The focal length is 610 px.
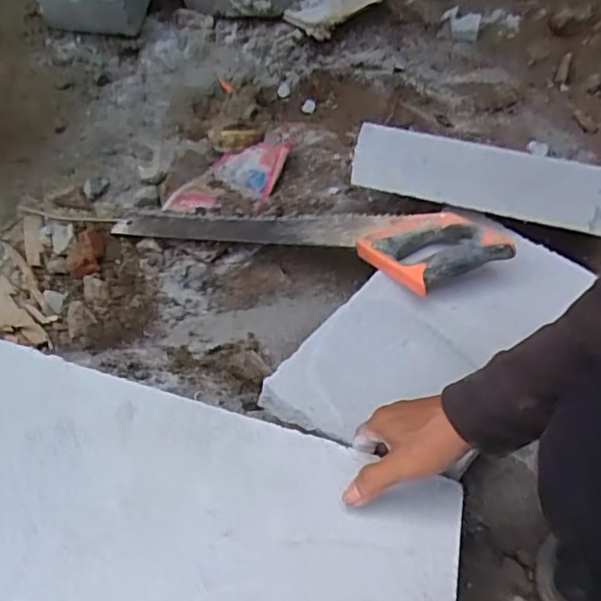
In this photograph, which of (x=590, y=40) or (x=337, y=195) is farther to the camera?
(x=590, y=40)

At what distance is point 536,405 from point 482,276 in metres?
0.293

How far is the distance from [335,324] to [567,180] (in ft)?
1.041

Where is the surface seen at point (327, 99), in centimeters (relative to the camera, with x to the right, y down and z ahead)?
(4.9, -36.0, 109.4)

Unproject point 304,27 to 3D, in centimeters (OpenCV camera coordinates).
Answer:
(0.8, -50.8, 113.9)

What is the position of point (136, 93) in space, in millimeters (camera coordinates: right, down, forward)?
(-302, -381, 1128)

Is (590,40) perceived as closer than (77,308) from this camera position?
No

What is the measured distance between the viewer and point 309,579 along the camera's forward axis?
443 mm

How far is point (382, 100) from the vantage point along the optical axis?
1.047m

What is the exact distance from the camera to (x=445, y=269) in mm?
646

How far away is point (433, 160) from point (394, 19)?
21.87 inches

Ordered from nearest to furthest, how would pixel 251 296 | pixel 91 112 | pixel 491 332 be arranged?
pixel 491 332 → pixel 251 296 → pixel 91 112

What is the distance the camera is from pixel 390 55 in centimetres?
111.4

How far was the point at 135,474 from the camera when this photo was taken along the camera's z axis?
1.585 ft

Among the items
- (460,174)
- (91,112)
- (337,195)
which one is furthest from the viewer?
(91,112)

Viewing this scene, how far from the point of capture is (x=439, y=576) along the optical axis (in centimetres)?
45.3

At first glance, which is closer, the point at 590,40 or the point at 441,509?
the point at 441,509

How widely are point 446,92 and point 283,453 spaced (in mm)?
821

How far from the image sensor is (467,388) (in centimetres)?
44.9

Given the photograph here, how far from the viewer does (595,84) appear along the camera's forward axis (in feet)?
3.541

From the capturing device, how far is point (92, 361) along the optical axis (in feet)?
2.383

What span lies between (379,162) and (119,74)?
71.2 centimetres

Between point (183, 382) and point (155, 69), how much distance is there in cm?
74.9
